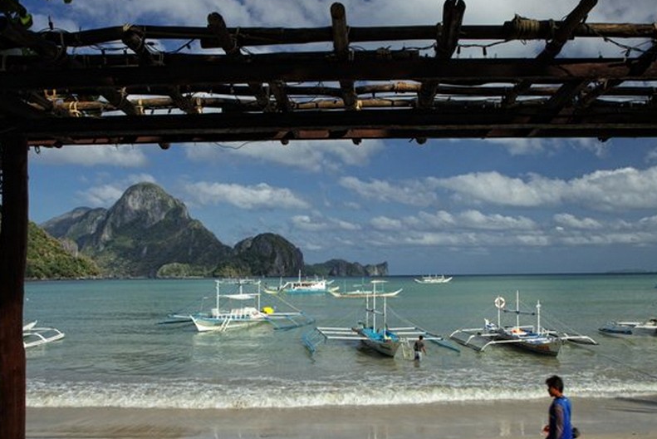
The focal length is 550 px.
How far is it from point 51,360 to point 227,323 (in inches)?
504

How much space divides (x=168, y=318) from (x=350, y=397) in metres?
36.9

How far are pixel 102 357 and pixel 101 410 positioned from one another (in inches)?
533

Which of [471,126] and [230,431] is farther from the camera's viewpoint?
[230,431]

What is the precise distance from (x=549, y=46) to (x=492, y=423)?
35.8 ft

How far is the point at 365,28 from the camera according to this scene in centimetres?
291

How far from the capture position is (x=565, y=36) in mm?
2787

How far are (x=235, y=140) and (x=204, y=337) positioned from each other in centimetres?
3131

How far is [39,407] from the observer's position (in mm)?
14735

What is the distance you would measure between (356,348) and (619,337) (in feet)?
52.6

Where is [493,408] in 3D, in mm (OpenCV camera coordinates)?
(4154, 4748, 13527)

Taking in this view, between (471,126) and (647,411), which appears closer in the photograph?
(471,126)

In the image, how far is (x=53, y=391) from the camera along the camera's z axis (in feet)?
58.2

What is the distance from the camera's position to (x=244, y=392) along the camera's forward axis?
54.9 ft

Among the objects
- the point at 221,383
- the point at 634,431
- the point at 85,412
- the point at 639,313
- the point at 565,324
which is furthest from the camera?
the point at 639,313

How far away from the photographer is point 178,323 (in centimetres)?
4444

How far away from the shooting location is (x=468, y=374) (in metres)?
19.8

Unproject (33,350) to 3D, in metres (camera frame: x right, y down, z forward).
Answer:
(-14.98, 6.68, 28.80)

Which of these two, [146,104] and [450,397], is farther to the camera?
[450,397]

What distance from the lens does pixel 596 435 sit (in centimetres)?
1094

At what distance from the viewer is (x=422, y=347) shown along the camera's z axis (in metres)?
23.0

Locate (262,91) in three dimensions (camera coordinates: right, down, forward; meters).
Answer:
(-0.42, -0.83, 3.65)

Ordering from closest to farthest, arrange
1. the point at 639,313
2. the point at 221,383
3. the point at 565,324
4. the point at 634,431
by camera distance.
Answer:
the point at 634,431, the point at 221,383, the point at 565,324, the point at 639,313
